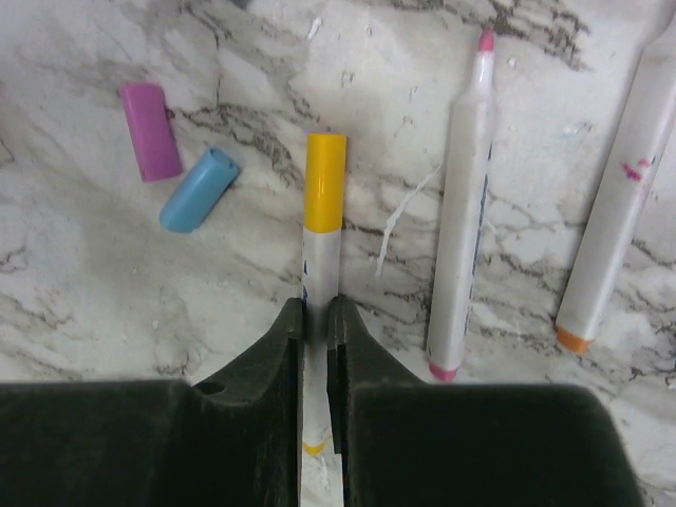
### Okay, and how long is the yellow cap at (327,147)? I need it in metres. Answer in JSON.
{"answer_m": 0.031}

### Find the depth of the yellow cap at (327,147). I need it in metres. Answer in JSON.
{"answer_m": 0.125}

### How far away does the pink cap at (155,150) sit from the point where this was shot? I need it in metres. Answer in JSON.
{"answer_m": 0.134}

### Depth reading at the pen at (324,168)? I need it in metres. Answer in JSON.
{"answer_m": 0.127}

